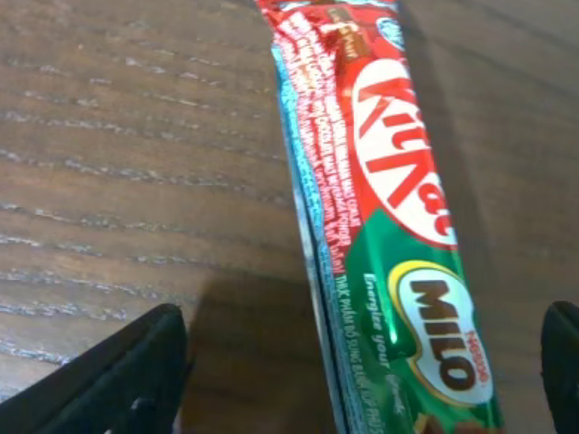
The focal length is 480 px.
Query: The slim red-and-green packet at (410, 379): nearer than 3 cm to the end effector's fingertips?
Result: Yes
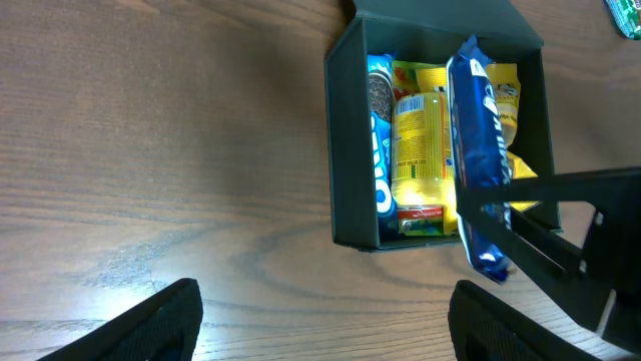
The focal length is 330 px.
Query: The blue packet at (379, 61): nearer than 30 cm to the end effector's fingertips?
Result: Yes
